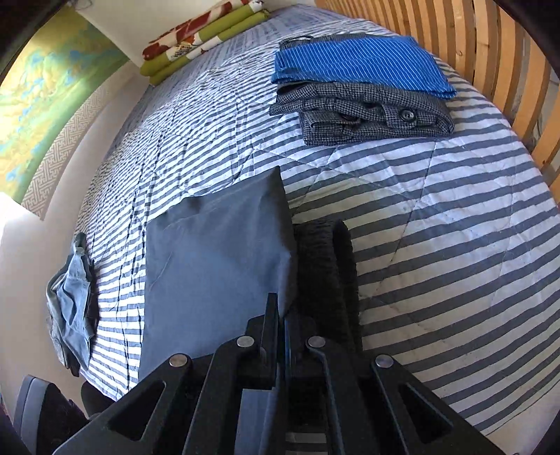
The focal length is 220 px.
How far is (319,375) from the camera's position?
0.208 ft

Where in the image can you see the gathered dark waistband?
(326, 277)

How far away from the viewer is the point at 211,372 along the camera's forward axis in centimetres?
5.9

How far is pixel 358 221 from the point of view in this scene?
0.186 metres

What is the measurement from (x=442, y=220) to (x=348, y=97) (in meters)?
0.157

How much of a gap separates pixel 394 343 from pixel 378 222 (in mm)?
103

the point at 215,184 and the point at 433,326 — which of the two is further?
the point at 215,184

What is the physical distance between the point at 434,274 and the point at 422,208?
0.196 ft

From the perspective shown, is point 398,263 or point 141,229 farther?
point 141,229

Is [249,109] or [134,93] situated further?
[134,93]

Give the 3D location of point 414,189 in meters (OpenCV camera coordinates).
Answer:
(0.127, -0.049, 0.170)

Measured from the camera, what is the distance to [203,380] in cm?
6.3

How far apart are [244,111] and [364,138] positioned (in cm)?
22.3

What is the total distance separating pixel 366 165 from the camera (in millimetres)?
199

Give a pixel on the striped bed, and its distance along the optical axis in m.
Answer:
(438, 217), 0.153 m

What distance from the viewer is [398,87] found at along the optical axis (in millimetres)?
164

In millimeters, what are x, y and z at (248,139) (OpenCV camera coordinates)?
(-45, -148, 287)

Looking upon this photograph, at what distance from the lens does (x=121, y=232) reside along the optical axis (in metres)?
0.383

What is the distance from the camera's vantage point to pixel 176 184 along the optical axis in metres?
0.331
